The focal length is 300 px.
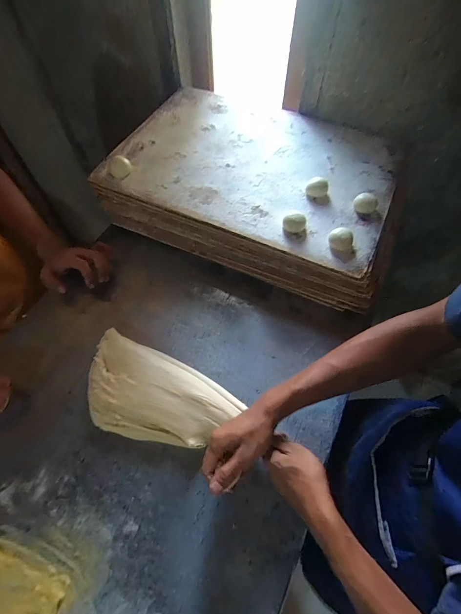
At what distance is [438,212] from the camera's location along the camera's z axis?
2.649 feet

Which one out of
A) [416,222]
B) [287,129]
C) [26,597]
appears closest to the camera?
[26,597]

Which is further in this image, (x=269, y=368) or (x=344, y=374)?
(x=269, y=368)

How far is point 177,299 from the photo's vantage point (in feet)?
2.027

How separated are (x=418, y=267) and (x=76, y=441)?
3.358ft

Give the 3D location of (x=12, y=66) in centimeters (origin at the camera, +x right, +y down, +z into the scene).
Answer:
(-81.2, -89.5, 110.4)

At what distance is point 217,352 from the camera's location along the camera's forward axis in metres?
0.558

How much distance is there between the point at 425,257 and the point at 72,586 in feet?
3.588

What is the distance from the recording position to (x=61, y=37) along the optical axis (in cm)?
94.5

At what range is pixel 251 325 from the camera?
0.586 meters

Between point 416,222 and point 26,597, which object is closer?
point 26,597

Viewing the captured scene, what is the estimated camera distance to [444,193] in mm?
770

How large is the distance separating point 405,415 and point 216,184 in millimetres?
551

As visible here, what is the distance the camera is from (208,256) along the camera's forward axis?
644mm

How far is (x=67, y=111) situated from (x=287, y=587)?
157.6 cm

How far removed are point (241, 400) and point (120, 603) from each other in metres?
0.302

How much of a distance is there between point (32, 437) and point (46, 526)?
0.428 feet

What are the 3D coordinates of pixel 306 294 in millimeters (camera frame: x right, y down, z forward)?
(155, -25, 607)

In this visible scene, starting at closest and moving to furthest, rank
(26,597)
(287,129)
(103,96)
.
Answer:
(26,597) < (287,129) < (103,96)

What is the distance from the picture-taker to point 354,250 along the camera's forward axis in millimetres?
550

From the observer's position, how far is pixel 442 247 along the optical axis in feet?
2.877

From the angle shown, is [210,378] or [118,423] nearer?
[118,423]

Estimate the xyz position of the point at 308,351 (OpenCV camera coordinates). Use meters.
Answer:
(0.146, 0.083, 0.556)
